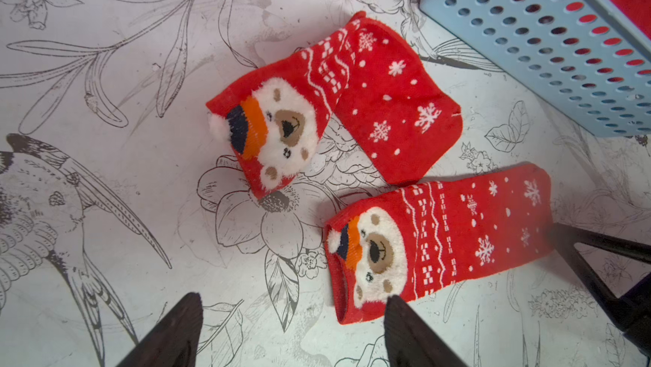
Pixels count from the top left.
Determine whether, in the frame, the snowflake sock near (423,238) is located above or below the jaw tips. Above
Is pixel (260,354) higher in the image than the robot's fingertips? No
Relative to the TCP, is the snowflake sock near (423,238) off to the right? Yes
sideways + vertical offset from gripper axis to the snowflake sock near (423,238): 0.101 m to the right and 0.050 m down
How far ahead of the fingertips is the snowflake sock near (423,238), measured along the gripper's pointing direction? 0.091 m
